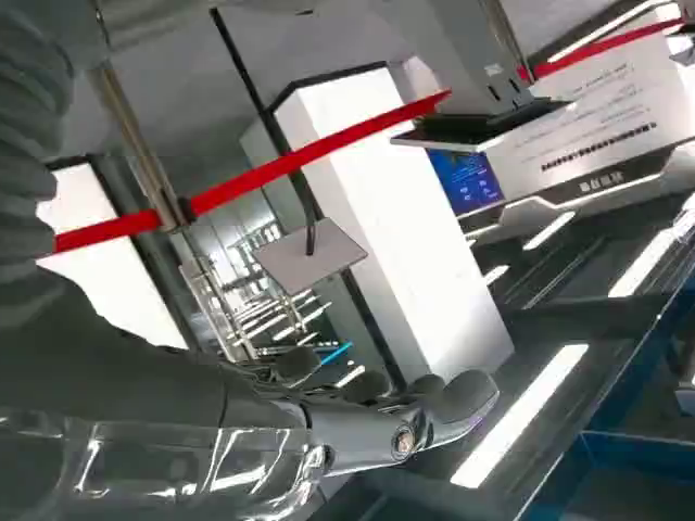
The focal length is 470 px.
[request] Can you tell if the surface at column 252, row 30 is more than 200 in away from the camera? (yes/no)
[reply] No
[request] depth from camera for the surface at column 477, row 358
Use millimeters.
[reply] Approximately 3514 mm
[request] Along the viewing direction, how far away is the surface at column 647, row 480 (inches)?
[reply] Approximately 78.7 in
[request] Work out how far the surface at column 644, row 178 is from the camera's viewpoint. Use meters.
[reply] Approximately 4.947 m
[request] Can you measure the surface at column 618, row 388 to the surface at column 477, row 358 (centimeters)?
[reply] Approximately 129.5 cm
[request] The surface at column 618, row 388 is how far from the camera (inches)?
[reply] Approximately 89.8 in
